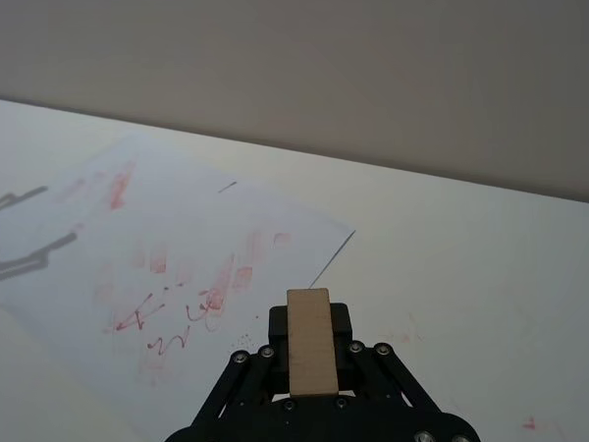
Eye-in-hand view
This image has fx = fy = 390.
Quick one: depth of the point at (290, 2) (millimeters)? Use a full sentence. The z-distance from the camera to the point at (290, 2) is 324 mm.
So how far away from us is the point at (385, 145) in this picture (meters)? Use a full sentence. The estimated depth of the point at (385, 145) from the camera is 0.394 m.
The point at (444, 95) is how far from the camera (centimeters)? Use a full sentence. The point at (444, 95) appears at a camera distance of 33.9 cm.
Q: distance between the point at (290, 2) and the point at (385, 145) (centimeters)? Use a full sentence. The Euclidean distance from the point at (290, 2) to the point at (385, 145) measures 16.2 cm.
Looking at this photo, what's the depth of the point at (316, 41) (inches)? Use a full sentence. The distance between the lens and the point at (316, 41) is 13.4 in.
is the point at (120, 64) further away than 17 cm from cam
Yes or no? Yes.
